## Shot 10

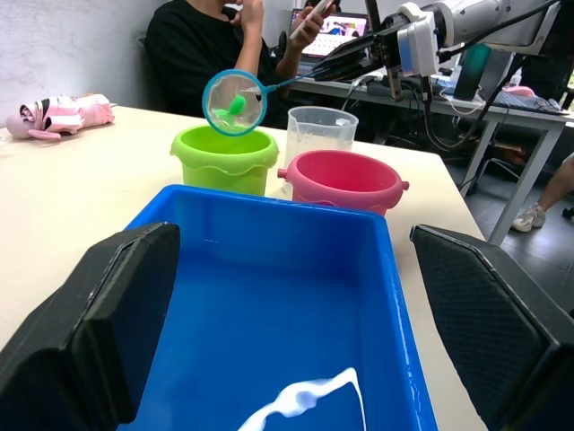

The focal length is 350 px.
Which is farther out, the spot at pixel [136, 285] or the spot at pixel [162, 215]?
the spot at pixel [162, 215]
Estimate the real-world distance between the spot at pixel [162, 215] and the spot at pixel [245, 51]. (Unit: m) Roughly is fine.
0.78m
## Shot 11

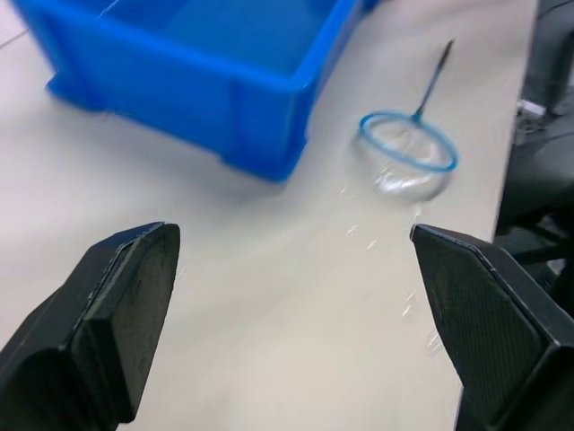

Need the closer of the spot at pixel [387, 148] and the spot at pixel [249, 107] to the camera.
the spot at pixel [249, 107]
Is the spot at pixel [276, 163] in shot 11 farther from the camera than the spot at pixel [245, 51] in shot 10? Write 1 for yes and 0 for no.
0
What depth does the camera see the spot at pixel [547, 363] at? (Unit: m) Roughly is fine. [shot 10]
0.06m
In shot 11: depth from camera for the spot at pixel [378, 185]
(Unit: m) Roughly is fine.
0.24m
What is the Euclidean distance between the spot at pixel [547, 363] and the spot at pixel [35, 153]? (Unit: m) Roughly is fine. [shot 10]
0.70m
